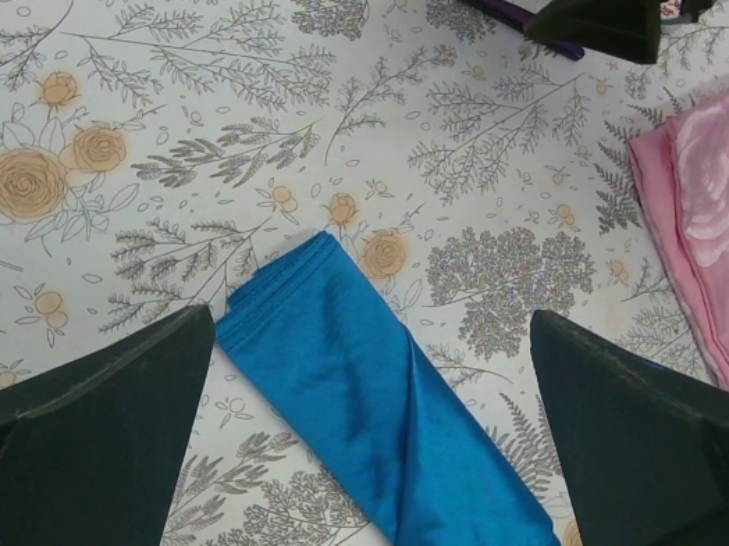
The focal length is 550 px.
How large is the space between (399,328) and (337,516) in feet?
0.38

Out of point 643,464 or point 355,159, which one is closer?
point 643,464

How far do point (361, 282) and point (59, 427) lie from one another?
0.25m

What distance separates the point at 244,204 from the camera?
0.32 meters

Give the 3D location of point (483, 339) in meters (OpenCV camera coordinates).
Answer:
(0.078, 0.044, 0.360)

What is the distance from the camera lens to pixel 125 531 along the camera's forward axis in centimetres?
10.3

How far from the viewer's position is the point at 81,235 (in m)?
0.30

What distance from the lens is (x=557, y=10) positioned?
30.2 centimetres

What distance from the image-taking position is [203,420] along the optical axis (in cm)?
30.5

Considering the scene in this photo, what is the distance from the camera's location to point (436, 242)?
0.36 m

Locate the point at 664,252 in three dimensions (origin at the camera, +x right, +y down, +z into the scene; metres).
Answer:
(0.227, -0.016, 0.406)

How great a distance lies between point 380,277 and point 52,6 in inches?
9.66

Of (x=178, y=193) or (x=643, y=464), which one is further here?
(x=178, y=193)

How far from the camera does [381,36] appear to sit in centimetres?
36.2

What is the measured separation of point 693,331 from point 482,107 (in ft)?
0.77

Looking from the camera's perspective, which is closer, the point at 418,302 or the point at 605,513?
the point at 605,513

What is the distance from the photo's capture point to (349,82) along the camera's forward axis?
352 millimetres

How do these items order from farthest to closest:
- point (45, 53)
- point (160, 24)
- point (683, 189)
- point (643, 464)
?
point (683, 189) > point (160, 24) > point (45, 53) > point (643, 464)

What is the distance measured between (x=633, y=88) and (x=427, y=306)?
0.827ft

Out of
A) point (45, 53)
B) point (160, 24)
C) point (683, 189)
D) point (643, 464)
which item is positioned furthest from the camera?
point (683, 189)

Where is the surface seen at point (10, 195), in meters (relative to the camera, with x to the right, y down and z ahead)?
(-0.188, -0.041, 0.288)

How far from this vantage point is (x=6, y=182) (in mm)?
289

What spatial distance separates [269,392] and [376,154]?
0.16 metres
